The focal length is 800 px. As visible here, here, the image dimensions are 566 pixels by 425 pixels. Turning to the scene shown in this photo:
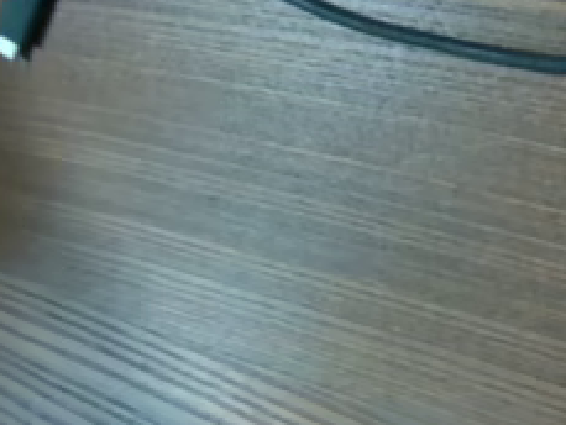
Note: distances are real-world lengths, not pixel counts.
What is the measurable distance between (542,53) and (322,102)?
2.41 inches

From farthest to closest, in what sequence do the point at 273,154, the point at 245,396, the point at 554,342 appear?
the point at 245,396 > the point at 273,154 > the point at 554,342

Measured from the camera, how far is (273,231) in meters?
0.236

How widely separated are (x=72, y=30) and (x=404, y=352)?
14.3cm

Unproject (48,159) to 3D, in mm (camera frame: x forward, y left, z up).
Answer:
(278, 77, 18)

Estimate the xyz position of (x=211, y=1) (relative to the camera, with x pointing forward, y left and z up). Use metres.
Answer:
(0.230, 0.020, 0.060)

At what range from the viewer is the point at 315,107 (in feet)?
0.719

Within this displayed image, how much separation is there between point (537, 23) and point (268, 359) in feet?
0.417

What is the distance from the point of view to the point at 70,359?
29.4cm

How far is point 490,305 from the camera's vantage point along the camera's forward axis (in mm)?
205

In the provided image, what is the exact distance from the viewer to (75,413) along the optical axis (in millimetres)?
299

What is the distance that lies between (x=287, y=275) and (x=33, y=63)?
0.112 m

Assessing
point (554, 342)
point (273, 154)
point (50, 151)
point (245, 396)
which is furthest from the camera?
point (50, 151)

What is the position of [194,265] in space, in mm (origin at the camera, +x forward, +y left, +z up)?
(254, 27, -17)

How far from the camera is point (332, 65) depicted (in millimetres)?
214

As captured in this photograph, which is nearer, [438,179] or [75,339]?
[438,179]

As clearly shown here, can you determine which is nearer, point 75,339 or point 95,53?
point 95,53

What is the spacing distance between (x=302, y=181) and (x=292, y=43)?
0.038 m

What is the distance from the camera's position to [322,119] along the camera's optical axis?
21.9 cm

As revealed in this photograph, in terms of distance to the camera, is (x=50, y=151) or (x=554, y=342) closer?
(x=554, y=342)

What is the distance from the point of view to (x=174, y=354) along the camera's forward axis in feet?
0.877

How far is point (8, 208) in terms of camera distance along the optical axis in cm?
29.3
